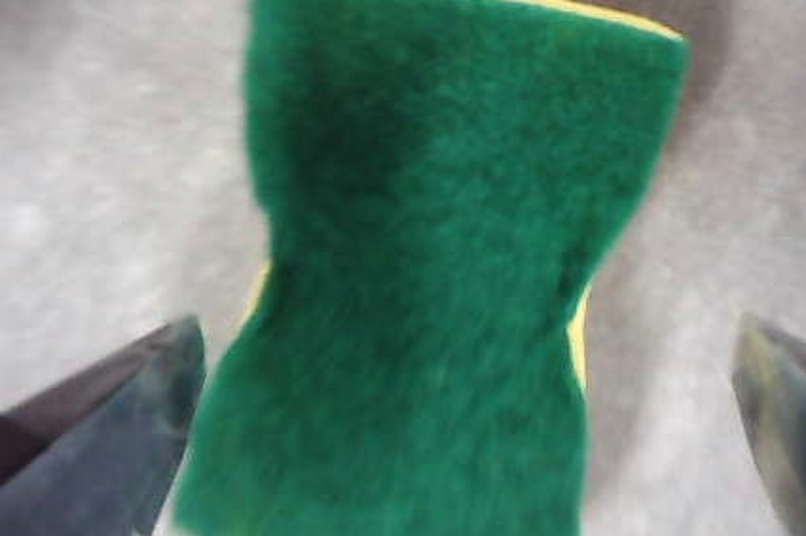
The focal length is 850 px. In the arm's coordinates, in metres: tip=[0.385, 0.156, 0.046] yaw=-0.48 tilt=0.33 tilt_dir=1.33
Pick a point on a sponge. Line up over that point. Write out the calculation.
Sponge: at (439, 292)
Spot straight below the gripper: (469, 338)
Error right in the picture ≈ -0.005 m
Error up in the picture ≈ 0.008 m
Picture right, in the arm's axes = (cos(yaw), sin(yaw)) = (cos(-0.48), sin(-0.48)) = (0.887, -0.462)
Picture up, in the arm's axes = (-sin(yaw), cos(yaw)) = (0.462, 0.887)
Move = error right × picture right + error up × picture up = -0.005 × (0.887, -0.462) + 0.008 × (0.462, 0.887) = (-0.001, 0.009) m
Target = tip + move = (0.385, 0.156) + (-0.001, 0.009) = (0.384, 0.165) m
Distance to move = √((-0.001)² + 0.009²) = 0.009 m
Lined up to begin with (within 0.02 m)? 0.009 < 0.02, so yes
